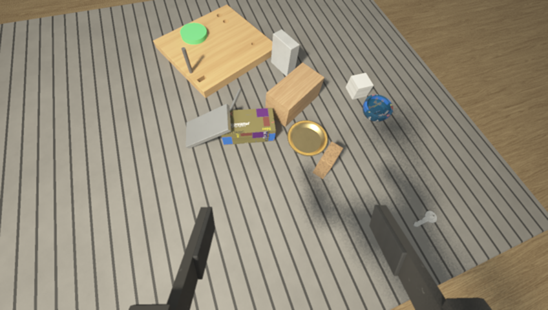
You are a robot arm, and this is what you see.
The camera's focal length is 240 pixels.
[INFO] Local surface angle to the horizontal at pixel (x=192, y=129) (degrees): 32
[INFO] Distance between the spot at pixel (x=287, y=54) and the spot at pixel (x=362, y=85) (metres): 0.15
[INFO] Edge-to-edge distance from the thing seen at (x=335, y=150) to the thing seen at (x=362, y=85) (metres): 0.14
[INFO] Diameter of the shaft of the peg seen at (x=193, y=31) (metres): 0.05
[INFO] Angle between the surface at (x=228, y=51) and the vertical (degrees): 90
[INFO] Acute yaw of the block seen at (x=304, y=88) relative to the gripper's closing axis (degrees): 47
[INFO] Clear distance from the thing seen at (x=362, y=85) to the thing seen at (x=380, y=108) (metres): 0.01
